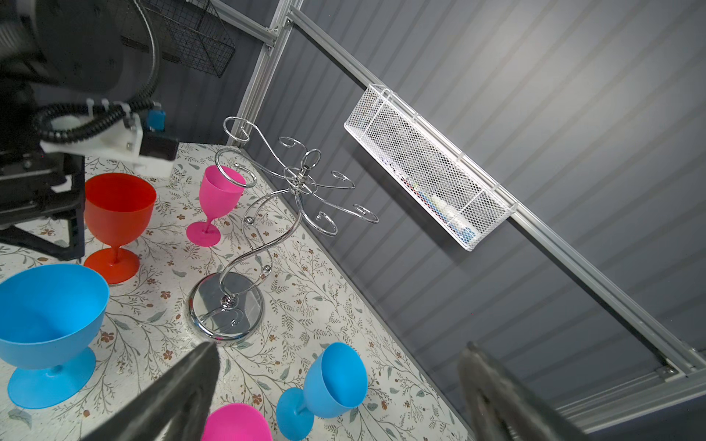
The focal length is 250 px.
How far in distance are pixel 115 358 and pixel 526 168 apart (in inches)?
31.35

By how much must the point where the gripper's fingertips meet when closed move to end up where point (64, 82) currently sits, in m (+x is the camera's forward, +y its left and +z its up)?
(0.050, 0.165, 0.124)

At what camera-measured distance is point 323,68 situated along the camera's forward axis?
0.746m

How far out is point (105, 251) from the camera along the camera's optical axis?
446 mm

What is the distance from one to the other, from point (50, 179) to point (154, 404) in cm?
22.2

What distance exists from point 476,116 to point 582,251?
13.20 inches

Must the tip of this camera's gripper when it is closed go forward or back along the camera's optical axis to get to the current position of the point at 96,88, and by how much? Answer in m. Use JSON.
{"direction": "forward", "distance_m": 0.069}

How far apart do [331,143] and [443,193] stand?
0.403 metres

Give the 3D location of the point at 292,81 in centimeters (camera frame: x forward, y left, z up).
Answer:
(81.7, 16.4, 41.7)

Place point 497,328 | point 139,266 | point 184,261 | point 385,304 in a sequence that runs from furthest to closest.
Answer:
point 385,304, point 497,328, point 184,261, point 139,266

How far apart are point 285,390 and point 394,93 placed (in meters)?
0.668

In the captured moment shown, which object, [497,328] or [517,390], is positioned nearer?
[517,390]

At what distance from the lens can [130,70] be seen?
616 millimetres

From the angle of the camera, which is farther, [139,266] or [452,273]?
[452,273]

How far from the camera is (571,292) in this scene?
515mm

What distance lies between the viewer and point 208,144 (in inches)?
33.14

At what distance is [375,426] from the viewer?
0.513 meters

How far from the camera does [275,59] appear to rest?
0.827 meters

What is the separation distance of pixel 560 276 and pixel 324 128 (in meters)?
0.688

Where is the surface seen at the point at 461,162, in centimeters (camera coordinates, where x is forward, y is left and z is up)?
(56.3, -27.3, 11.5)

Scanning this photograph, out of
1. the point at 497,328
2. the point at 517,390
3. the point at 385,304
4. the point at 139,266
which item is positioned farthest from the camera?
the point at 385,304

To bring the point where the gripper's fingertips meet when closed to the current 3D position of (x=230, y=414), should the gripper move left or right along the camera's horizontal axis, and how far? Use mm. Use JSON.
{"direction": "left", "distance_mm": 125}

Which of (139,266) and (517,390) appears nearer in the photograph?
(517,390)

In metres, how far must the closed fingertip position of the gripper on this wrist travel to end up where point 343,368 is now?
0.365

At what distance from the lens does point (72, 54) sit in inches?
5.80

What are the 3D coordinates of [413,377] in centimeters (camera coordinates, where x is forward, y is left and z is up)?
(65.8, -19.1, -40.1)

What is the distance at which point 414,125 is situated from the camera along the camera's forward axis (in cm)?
50.4
